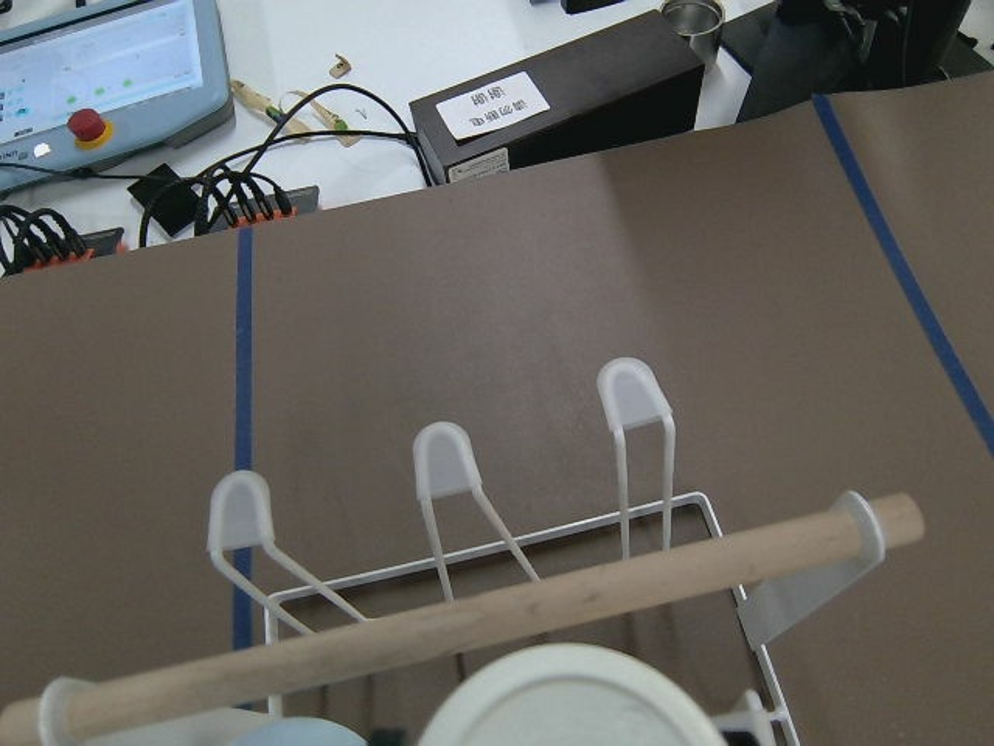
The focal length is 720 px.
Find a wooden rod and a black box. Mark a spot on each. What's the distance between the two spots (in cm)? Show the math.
Wooden rod: at (581, 597), depth ~ 18.9 cm
Black box: at (618, 86), depth ~ 56.8 cm
Offset across the image ~ 29.4 cm
Depth offset = 56.8 - 18.9 = 37.9 cm
Total distance = sqrt(offset across the image**2 + depth offset**2) = sqrt(29.4**2 + 37.9**2) = 48.0 cm
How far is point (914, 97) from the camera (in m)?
0.480
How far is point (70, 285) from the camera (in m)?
0.484
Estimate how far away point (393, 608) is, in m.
0.360
